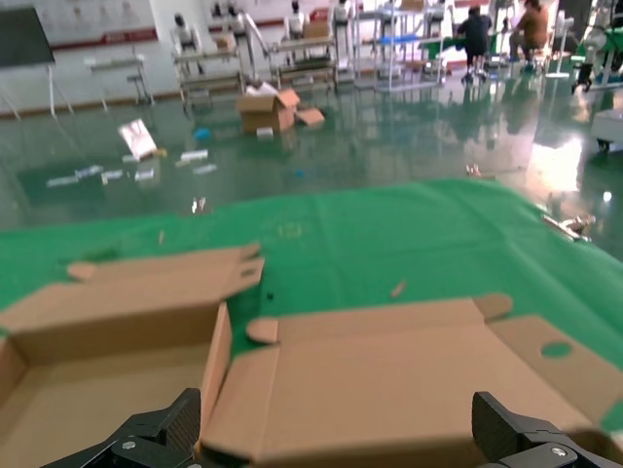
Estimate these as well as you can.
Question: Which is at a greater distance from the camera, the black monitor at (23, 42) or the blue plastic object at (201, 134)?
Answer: The black monitor.

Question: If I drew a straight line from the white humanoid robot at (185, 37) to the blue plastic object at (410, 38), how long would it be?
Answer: 3.592 m.

